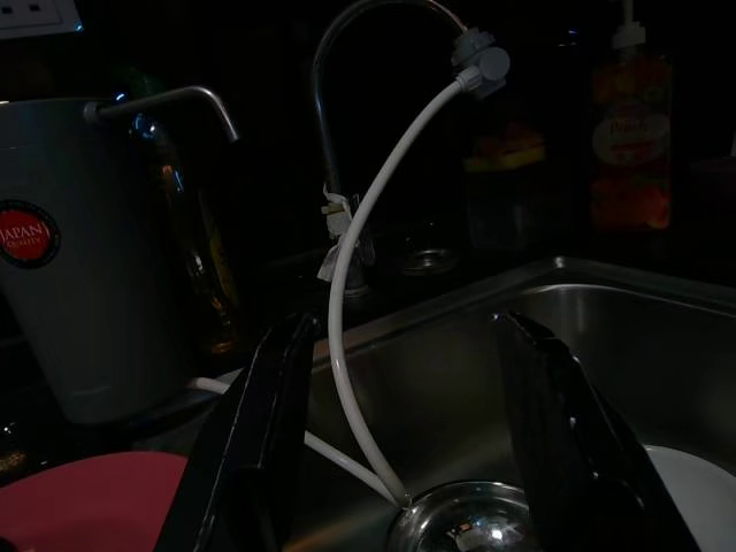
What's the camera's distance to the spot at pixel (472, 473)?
approx. 47.3 cm
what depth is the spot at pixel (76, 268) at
approx. 31.6 cm
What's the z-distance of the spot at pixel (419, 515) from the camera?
approx. 39.0 cm
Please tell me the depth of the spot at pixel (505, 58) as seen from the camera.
approx. 39.4 cm
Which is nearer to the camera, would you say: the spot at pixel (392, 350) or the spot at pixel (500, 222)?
the spot at pixel (392, 350)
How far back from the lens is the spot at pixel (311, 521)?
approx. 41.6 cm
